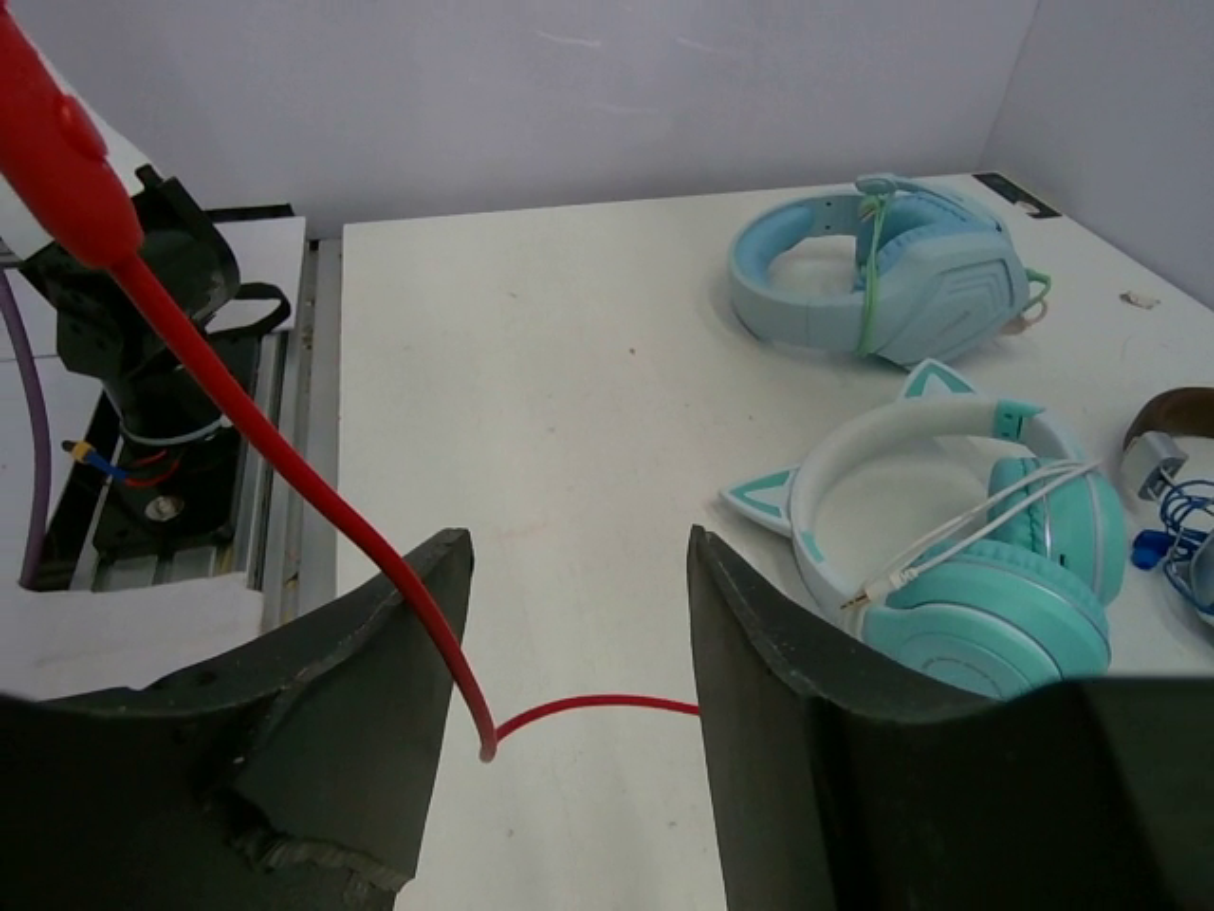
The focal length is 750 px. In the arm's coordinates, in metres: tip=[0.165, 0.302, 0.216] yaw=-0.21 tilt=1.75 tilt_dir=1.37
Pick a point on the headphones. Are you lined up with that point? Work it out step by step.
Headphones: at (941, 279)
Where the gripper would land if lowered straight down: below the picture
Offset right in the picture ≈ 0.224 m
Offset up in the picture ≈ 0.339 m
Picture right, in the arm's axes = (cos(yaw), sin(yaw)) = (cos(-0.21), sin(-0.21)) = (0.978, -0.208)
Picture up, in the arm's axes = (-sin(yaw), cos(yaw)) = (0.208, 0.978)
Move = offset right * picture right + offset up * picture up = 0.224 * (0.978, -0.208) + 0.339 * (0.208, 0.978) = (0.290, 0.285) m
New position = tip + move = (0.165, 0.302) + (0.290, 0.285) = (0.455, 0.587) m
Length of the move = sqrt(0.290^2 + 0.285^2) = 0.407 m
Lined up (within 0.02 m)? 0.407 >= 0.02, so no
